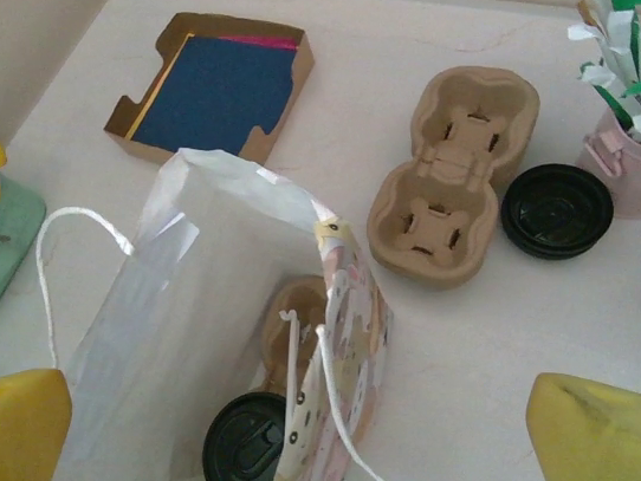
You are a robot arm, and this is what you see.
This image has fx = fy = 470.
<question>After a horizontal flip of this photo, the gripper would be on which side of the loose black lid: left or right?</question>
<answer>Right.</answer>
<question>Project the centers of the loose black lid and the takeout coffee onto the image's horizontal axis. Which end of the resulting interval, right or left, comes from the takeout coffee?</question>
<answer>Left.</answer>
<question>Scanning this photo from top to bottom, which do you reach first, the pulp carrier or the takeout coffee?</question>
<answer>The pulp carrier.</answer>
